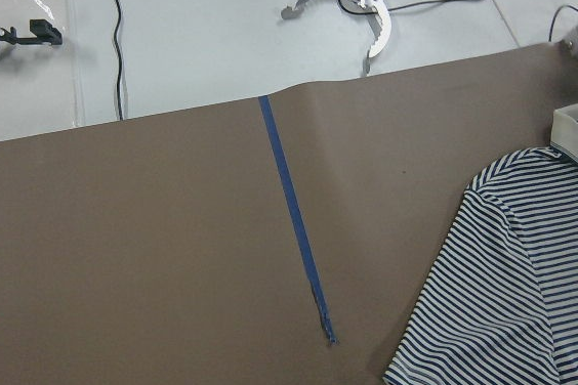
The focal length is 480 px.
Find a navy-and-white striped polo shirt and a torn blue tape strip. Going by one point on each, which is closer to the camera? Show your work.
Navy-and-white striped polo shirt: at (492, 328), depth: about 42.4 cm
Torn blue tape strip: at (287, 184), depth: about 47.4 cm
Compare the depths: 42.4 < 47.4
Closer: navy-and-white striped polo shirt
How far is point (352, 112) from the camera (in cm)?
51.0
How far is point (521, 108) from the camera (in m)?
0.52
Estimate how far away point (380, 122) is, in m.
0.51
